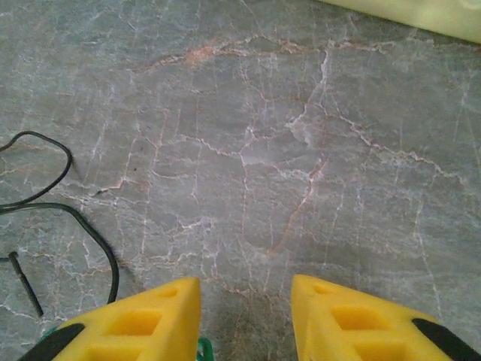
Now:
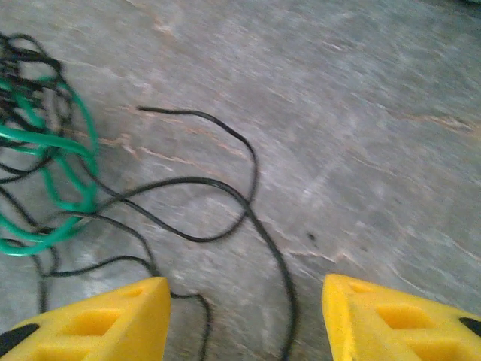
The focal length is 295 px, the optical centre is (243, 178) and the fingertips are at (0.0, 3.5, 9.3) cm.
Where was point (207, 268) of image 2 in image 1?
[42, 235]
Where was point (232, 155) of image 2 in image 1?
[42, 150]
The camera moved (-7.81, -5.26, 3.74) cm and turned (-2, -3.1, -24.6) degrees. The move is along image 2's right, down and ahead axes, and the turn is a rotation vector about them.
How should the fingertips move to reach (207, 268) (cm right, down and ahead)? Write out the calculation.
In image 1: (42, 235)
Lens distortion: small
With the camera's turn undone = (42, 235) rotated by (2, 3.1, 24.6) degrees = (61, 141)
Parallax in x = 61 - 207 = -146 px
Pixels from centre = 61 - 243 = -182 px
Depth = (focal length · move right - pixels from centre · move ahead) / parallax = (295 · (-7.81) - (-182) · 3.74) / (-146) = (-2303.95 - (-680.68)) / (-146) = -1623.27 / (-146) = 11.1 cm
Right of the camera = (x - centre x) · depth / focal length = (207 - 243) · 11.1 / 295 = -1.4 cm
Down from the camera = (y - centre y) · depth / focal length = (268 - 178) · 11.1 / 295 = 3.4 cm
From the fingertips = (right, down, depth) - fingertips = (-1.4, 3.4, 11.1) - (0.0, 3.5, 9.3) = (-1.4, -0.1, 1.8) cm
Between the fingers? no
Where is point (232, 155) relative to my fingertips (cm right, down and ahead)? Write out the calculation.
In image 1: (42, 150)
Lens distortion: small
With the camera's turn undone = (42, 150) rotated by (2, 3.1, 24.6) degrees = (93, 65)
Parallax in x = 93 - 232 = -139 px
Pixels from centre = 93 - 243 = -150 px
Depth = (focal length · move right - pixels from centre · move ahead) / parallax = (295 · (-7.81) - (-150) · 3.74) / (-139) = (-2303.95 - (-561)) / (-139) = -1742.95 / (-139) = 12.5 cm
Right of the camera = (x - centre x) · depth / focal length = (232 - 243) · 12.5 / 295 = -0.5 cm
Down from the camera = (y - centre y) · depth / focal length = (155 - 178) · 12.5 / 295 = -1.0 cm
From the fingertips = (right, down, depth) - fingertips = (-0.5, -1.0, 12.5) - (0.0, 3.5, 9.3) = (-0.5, -4.5, 3.2) cm
Between the fingers? no
